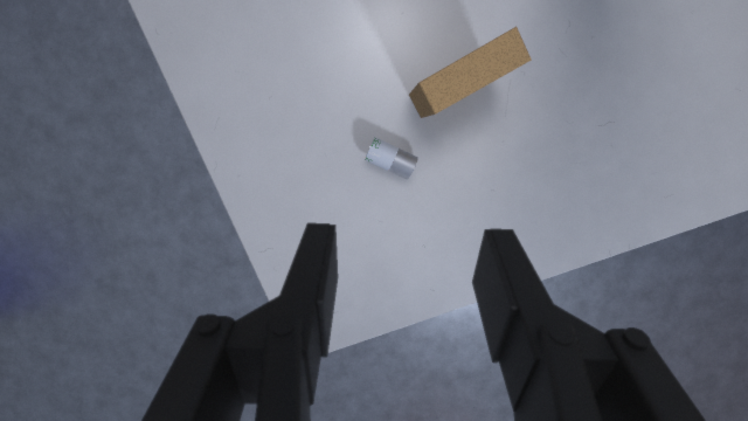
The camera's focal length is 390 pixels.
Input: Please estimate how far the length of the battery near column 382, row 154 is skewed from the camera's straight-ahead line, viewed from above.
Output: 69 deg
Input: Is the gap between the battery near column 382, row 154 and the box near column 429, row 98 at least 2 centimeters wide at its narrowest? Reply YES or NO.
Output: YES
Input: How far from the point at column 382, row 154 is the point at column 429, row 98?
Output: 10 centimeters
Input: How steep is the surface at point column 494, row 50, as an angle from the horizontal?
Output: 0 deg
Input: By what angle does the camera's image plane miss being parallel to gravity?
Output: 78 deg
